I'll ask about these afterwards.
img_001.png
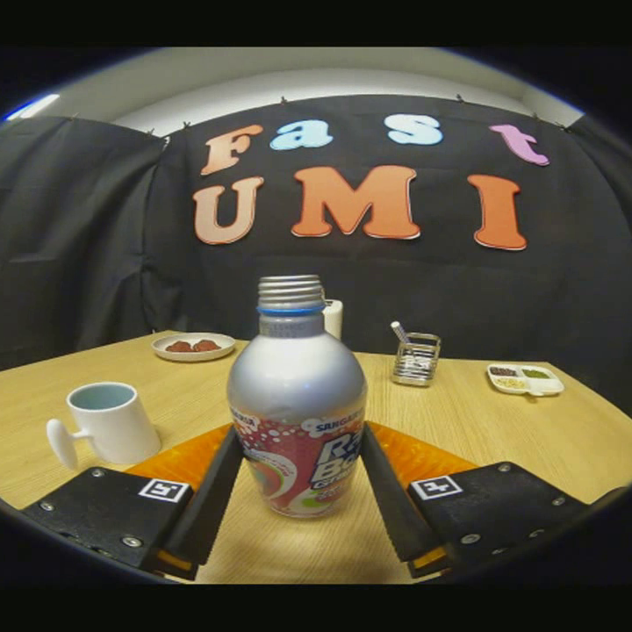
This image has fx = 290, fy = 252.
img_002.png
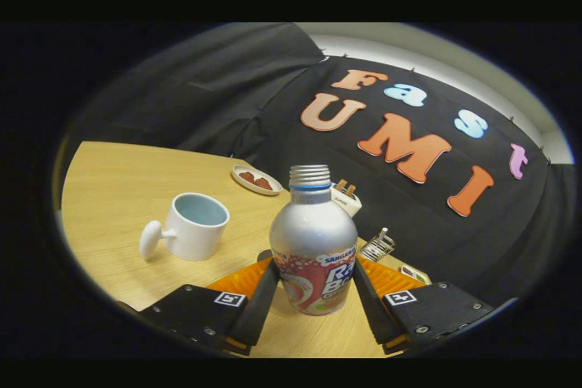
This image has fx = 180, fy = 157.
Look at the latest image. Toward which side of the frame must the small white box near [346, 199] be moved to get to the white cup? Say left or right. Left.
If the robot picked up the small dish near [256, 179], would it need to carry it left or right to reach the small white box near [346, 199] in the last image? Right.
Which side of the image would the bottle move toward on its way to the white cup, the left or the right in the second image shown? Left.
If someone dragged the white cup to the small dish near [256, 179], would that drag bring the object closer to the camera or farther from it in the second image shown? Farther.
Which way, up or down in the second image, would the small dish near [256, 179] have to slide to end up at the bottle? Down.
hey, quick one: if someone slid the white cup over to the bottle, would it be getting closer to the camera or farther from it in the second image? Closer.
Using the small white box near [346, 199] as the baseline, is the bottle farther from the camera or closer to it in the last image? Closer.
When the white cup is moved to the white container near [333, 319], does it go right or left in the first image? Right.
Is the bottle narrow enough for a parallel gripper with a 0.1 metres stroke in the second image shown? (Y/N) Y.
